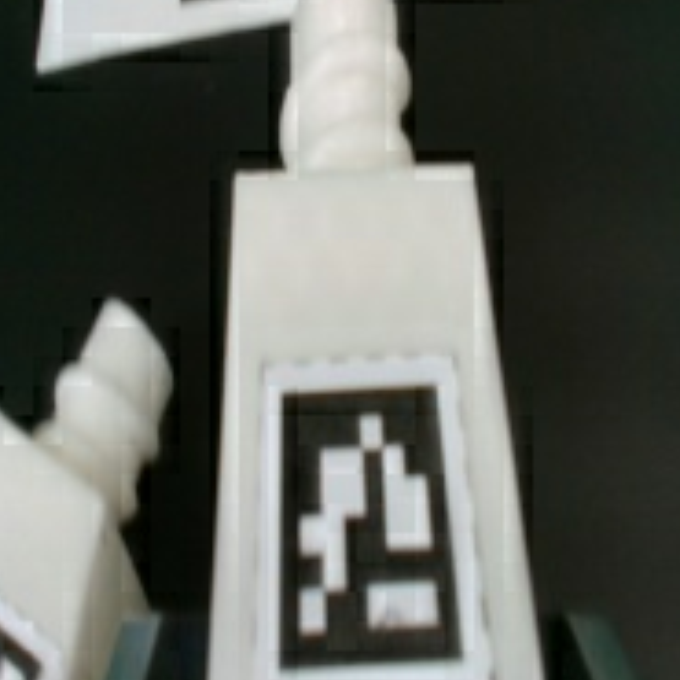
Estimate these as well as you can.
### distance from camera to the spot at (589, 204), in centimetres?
19 centimetres.

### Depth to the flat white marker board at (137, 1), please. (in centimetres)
23 centimetres.

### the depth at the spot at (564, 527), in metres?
0.15 metres.

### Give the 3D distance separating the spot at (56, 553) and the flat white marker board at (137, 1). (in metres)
0.15 metres.

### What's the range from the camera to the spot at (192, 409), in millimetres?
166 millimetres.

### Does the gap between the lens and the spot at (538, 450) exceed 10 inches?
Nope.

